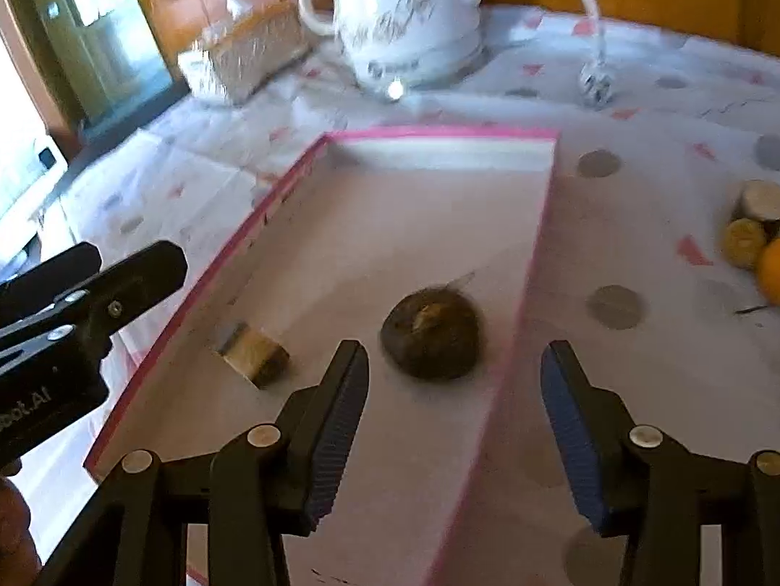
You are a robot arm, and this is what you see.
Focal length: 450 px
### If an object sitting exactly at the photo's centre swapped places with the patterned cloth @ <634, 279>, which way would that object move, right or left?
right

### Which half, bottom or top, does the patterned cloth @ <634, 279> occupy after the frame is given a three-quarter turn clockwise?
top

